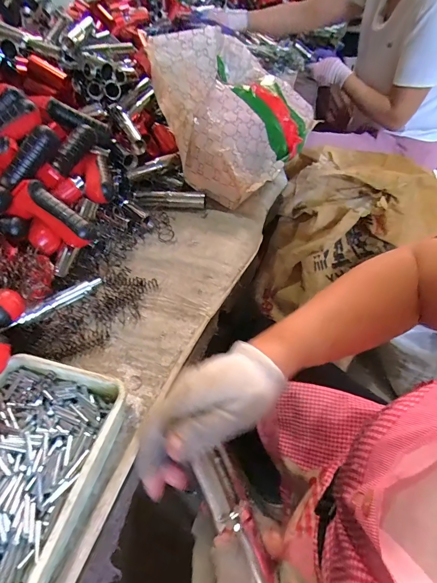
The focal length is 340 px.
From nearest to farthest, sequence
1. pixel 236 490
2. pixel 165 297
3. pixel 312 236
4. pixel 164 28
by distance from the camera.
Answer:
1. pixel 236 490
2. pixel 165 297
3. pixel 312 236
4. pixel 164 28

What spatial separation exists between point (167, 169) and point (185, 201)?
87 mm

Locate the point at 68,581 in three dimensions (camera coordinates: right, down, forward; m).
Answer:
(-0.113, 0.218, 0.257)

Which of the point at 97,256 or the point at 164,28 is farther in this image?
the point at 164,28

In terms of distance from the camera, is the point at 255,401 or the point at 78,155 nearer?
the point at 255,401

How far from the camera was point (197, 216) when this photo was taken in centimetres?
58.6

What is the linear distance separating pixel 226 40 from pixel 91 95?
0.975ft

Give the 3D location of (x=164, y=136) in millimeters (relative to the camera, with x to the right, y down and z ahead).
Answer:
(-102, -294, 649)

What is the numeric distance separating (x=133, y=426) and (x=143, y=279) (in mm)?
207

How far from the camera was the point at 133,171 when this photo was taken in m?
0.596

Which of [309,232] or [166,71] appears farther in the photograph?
[309,232]

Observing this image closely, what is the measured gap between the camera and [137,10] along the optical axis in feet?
4.187

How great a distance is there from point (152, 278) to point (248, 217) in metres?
0.203

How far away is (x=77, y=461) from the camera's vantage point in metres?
0.292

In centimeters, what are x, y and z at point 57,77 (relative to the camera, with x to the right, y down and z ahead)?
(-27.3, -36.1, 57.8)

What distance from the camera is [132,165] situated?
59.8 cm

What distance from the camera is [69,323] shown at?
421 mm

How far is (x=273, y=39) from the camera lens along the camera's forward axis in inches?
55.42

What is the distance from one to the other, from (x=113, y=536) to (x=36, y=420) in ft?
0.398

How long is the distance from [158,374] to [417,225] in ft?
2.002

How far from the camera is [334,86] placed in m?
1.165

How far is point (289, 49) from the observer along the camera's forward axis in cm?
130.1

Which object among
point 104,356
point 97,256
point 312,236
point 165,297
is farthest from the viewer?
point 312,236
